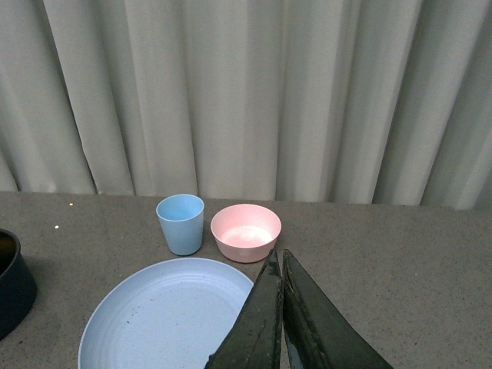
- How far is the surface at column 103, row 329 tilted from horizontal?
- 39 deg.
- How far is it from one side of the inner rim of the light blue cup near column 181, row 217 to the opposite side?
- 7.4 centimetres.
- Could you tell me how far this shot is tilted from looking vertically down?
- 60 deg.
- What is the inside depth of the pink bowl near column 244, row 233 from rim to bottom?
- 4.3 centimetres.
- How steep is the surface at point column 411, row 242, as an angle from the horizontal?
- 0 deg.
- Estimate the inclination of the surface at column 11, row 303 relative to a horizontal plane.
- 84 deg.
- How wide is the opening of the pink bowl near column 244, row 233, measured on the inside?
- 11.4 centimetres.
